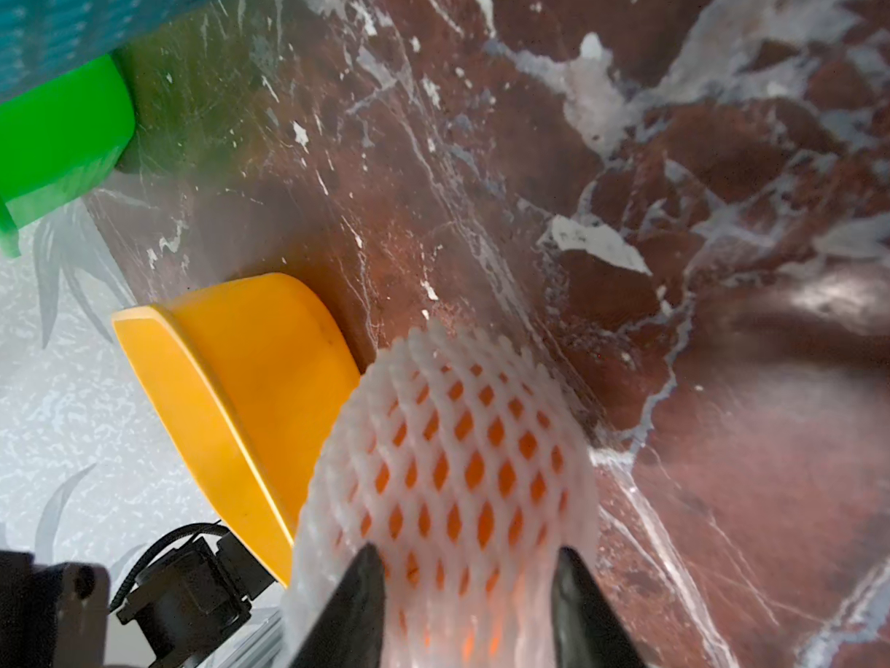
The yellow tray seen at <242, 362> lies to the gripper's left.
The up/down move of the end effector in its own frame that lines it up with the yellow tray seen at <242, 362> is 0.03 metres down.
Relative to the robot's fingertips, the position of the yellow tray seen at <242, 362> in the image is higher.
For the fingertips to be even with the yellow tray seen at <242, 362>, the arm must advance 0.11 metres.
